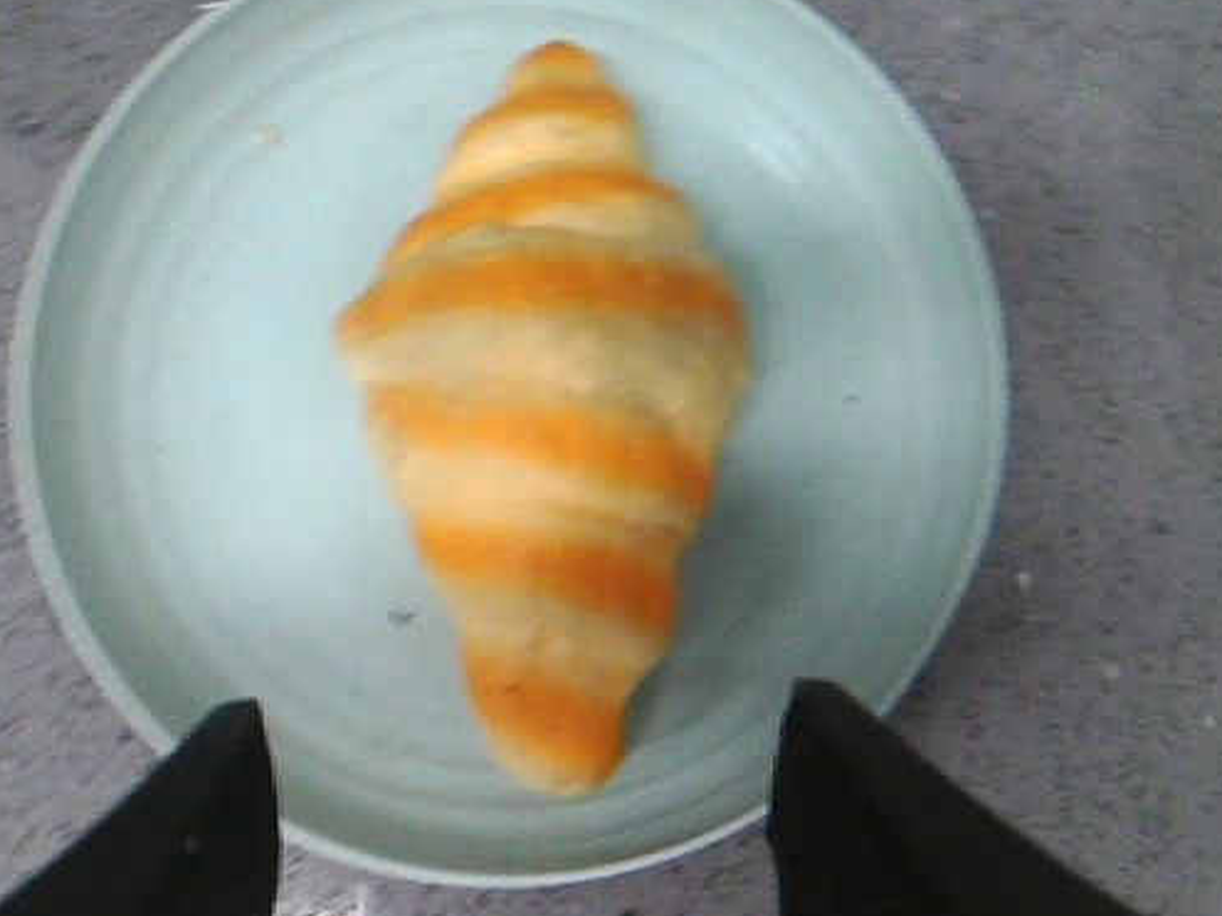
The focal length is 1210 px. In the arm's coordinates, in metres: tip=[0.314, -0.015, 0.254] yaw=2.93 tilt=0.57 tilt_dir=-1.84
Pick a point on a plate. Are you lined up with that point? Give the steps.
Plate: pixel (220, 546)
Going straight down, the gripper lands at: (517, 745)
Error right in the picture ≈ -0.062 m
Error up in the picture ≈ 0.044 m
Picture right, in the arm's axes = (cos(yaw), sin(yaw)) = (cos(2.93), sin(2.93)) = (-0.978, 0.210)
Picture up, in the arm's axes = (-sin(yaw), cos(yaw)) = (-0.210, -0.978)
Move = error right * picture right + error up * picture up = -0.062 * (-0.978, 0.210) + 0.044 * (-0.210, -0.978) = (0.051, -0.056) m
Goal = tip + move = (0.314, -0.015) + (0.051, -0.056) = (0.365, -0.071) m
Length of the move = sqrt(0.051^2 + (-0.056)^2) = 0.076 m
Lined up (within 0.02 m)? 0.076 >= 0.02, so no
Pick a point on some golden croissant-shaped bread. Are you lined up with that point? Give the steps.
Golden croissant-shaped bread: pixel (544, 337)
Going straight down, the gripper lands at: (517, 745)
Error right in the picture ≈ 0.007 m
Error up in the picture ≈ 0.075 m
Picture right, in the arm's axes = (cos(yaw), sin(yaw)) = (cos(2.93), sin(2.93)) = (-0.978, 0.210)
Picture up, in the arm's axes = (-sin(yaw), cos(yaw)) = (-0.210, -0.978)
Move = error right * picture right + error up * picture up = 0.007 * (-0.978, 0.210) + 0.075 * (-0.210, -0.978) = (-0.023, -0.072) m
Goal = tip + move = (0.314, -0.015) + (-0.023, -0.072) = (0.291, -0.087) m
Length of the move = sqrt((-0.023)^2 + (-0.072)^2) = 0.076 m
Lined up (within 0.02 m)? 0.076 >= 0.02, so no
